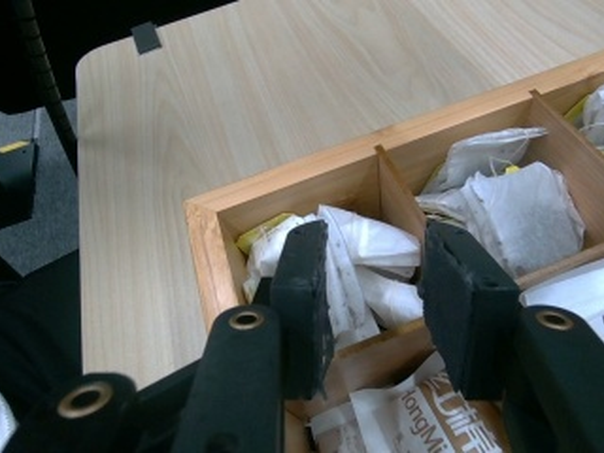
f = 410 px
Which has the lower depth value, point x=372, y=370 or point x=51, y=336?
point x=372, y=370
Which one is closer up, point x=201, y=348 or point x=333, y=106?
point x=201, y=348
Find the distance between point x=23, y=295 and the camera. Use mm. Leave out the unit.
314
